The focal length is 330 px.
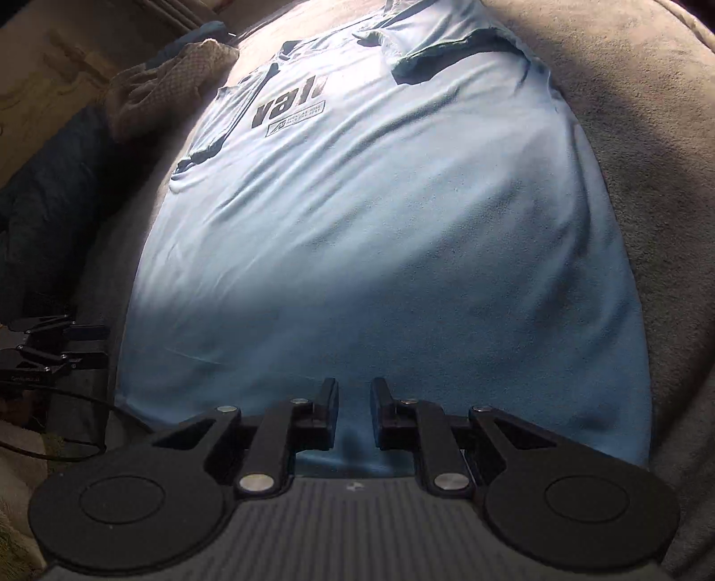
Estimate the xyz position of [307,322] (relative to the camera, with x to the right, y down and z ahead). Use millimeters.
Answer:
(-31, 10, 208)

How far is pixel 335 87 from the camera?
0.29m

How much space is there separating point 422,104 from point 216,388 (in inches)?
10.74

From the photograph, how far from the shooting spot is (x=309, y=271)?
0.22m

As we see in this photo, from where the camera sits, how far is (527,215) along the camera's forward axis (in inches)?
6.33

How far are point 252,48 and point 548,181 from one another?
2.762 ft

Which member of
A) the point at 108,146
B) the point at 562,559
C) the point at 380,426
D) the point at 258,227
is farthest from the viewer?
the point at 108,146

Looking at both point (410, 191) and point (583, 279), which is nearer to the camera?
point (583, 279)

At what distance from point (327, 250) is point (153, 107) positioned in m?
0.71

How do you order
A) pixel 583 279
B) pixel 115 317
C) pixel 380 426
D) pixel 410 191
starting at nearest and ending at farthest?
pixel 380 426 → pixel 583 279 → pixel 410 191 → pixel 115 317

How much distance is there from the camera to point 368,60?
0.973 ft

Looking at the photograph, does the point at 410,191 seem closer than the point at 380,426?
No

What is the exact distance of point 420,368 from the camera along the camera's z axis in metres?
0.16

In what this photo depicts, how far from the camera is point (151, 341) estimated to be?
30.9 cm

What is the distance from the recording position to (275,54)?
0.45 metres

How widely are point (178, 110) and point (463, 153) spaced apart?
2.370ft

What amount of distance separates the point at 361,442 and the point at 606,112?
0.26m

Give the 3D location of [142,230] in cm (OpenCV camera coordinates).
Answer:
(-33.7, -12.1, 43.9)

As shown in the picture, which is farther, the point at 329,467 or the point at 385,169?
the point at 385,169

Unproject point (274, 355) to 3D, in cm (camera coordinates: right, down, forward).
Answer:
(-5.4, 3.2, 21.3)

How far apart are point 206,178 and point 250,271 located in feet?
0.69

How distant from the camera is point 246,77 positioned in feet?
1.54

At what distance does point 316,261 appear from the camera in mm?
221
